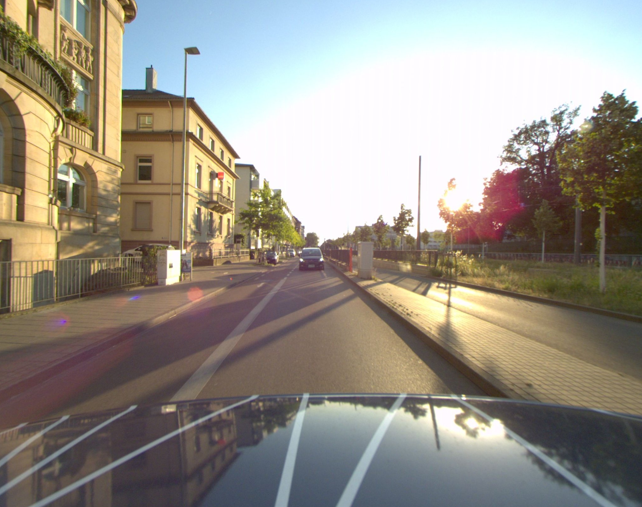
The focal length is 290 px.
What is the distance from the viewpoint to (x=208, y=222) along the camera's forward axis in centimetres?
2551

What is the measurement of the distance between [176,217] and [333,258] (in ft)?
52.7

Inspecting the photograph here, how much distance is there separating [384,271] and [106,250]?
1987cm

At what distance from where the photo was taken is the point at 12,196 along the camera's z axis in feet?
21.1

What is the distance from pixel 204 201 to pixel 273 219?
6.25m

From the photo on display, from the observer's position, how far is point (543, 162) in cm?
4629

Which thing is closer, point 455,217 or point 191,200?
point 455,217

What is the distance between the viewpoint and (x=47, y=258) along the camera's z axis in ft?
25.3

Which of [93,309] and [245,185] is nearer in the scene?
[93,309]

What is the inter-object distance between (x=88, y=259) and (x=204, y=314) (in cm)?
822

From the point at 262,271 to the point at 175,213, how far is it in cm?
819

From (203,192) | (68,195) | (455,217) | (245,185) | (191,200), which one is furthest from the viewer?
(245,185)

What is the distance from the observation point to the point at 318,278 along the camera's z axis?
15.6 m

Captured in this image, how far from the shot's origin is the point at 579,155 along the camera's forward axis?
32.4 feet

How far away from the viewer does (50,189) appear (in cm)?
892

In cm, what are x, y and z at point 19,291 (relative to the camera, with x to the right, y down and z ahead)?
(-726, 90, 653)

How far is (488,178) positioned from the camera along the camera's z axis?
55132 millimetres

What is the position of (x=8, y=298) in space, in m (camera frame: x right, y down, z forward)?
(-7.34, 1.05, 6.35)

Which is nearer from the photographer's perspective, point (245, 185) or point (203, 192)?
point (203, 192)

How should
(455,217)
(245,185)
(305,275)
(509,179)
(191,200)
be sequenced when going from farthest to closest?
(509,179) → (245,185) → (191,200) → (455,217) → (305,275)

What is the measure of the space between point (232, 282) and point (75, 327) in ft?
26.3

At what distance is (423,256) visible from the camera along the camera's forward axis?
20.1 meters

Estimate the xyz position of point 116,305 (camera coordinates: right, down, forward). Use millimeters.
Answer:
(-5497, 1401, 7425)
